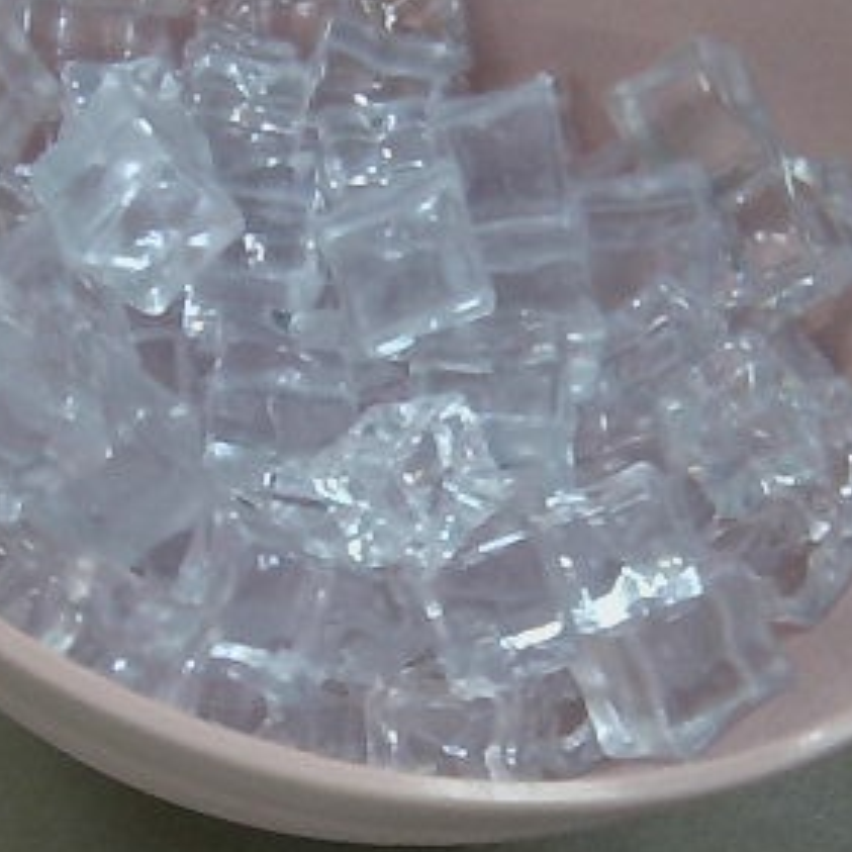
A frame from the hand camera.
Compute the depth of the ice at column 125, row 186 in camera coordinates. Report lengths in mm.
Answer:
About 213 mm from the camera.
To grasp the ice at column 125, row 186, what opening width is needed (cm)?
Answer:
Maybe 3.2 cm.
